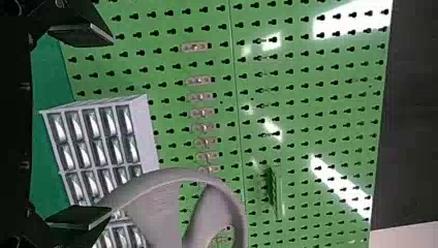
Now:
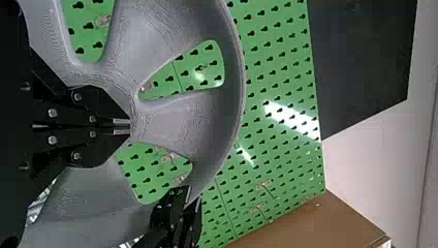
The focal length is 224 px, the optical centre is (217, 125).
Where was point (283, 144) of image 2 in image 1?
[327, 214]
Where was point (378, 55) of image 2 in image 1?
out of view
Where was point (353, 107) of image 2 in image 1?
[416, 195]
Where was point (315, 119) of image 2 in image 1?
[369, 198]
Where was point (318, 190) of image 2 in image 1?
out of view
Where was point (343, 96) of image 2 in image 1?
[406, 180]
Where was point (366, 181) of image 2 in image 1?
out of view
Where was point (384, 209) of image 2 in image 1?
out of view
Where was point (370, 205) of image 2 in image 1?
out of view
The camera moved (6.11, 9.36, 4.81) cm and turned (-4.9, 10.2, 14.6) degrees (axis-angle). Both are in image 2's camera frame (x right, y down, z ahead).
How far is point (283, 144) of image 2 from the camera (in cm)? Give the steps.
Same point in image 1: (327, 214)
Lens distortion: small
Corrected for the turn = (327, 214) rotated by (4.9, -10.2, -14.6) degrees = (294, 165)
Parallax in y = 165 - 144 = 21 px
Pixels from centre = 165 - 125 = 40 px
Depth = (focal length * move down - pixels from centre * move ahead) / parallax = (224 * 9.36 - 40 * 4.81) / 21 = (2096.64 - 192.4) / 21 = 1904.24 / 21 = 90.7 cm
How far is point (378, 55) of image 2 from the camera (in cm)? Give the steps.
Same point in image 1: out of view, so can't triangulate
Depth by eye ~ 100.2 cm
